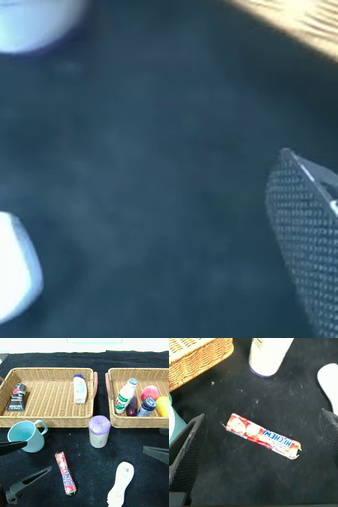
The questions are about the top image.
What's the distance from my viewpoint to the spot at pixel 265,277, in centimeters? Maybe 25.7 centimeters.
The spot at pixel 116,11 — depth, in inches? Around 11.4 inches.
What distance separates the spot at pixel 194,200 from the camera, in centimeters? Close to 26.6 centimeters.
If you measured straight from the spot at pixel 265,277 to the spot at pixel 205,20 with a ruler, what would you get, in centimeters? Looks like 11.7 centimeters.
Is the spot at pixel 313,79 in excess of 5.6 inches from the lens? yes
